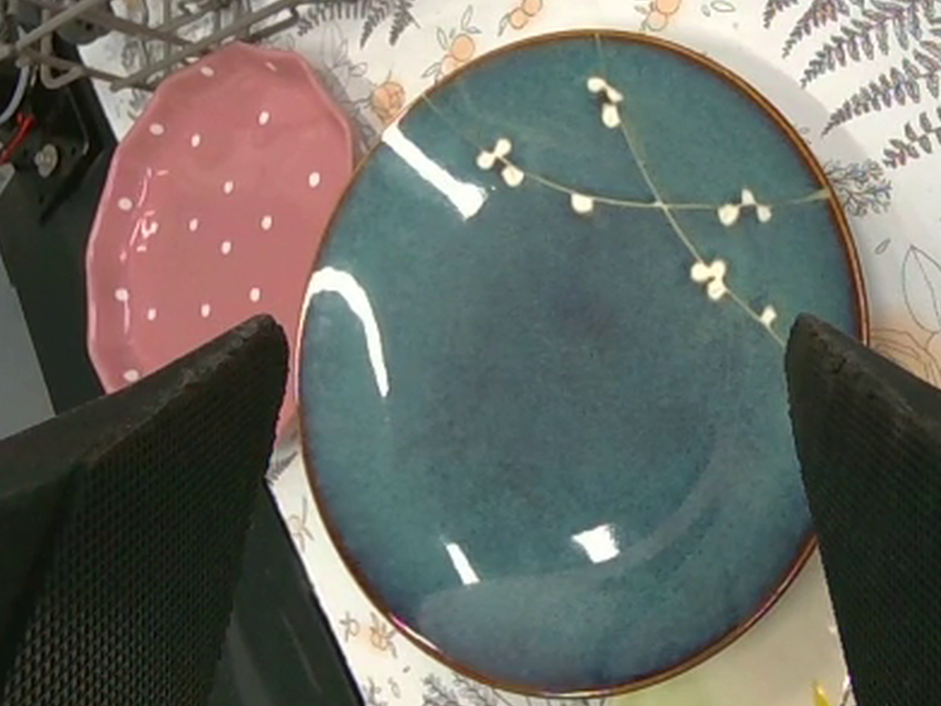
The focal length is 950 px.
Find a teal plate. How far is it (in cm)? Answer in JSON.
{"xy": [574, 253], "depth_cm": 33.2}
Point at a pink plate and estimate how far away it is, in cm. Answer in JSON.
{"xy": [229, 178], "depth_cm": 45.0}
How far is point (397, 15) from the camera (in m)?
0.417
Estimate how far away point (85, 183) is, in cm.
54.4
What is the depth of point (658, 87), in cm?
31.0
